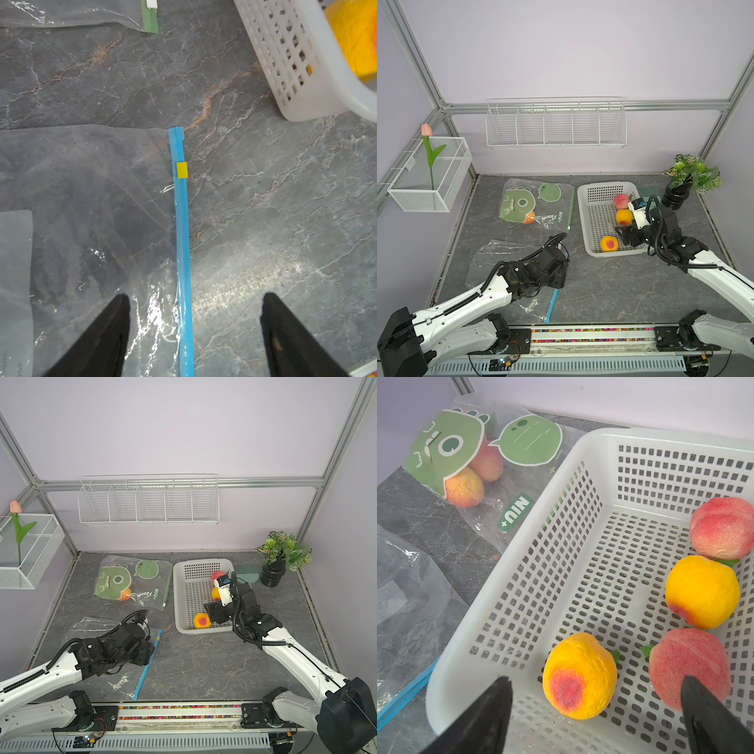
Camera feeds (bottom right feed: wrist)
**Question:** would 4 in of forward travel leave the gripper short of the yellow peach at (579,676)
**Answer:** no

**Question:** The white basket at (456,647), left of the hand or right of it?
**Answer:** left

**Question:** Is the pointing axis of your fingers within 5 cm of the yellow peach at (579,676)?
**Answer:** no

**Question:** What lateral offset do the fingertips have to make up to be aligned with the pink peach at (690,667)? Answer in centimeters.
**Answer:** right: 7.8 cm

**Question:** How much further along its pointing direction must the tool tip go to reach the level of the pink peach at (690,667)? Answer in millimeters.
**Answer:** 65 mm

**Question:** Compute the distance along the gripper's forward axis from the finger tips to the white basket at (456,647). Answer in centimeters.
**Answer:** 7.6 cm

